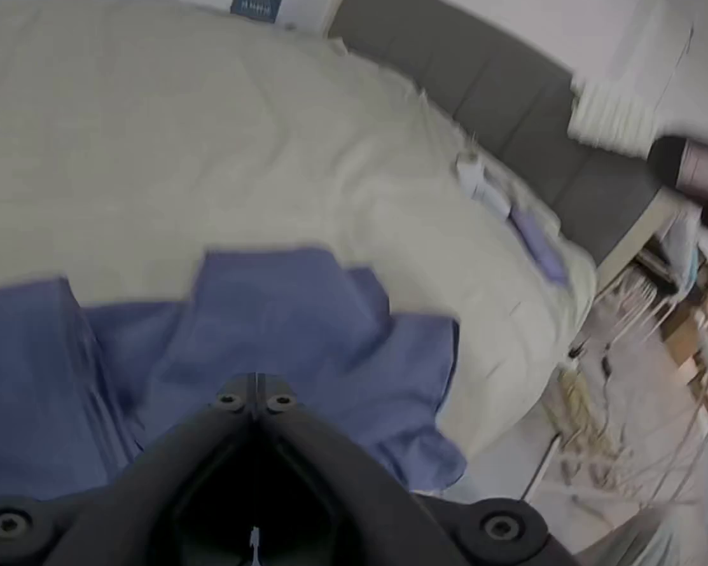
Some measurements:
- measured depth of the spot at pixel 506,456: 99cm
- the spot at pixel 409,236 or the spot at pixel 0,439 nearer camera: the spot at pixel 0,439
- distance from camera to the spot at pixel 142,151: 27cm
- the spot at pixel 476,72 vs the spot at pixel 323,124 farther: the spot at pixel 476,72
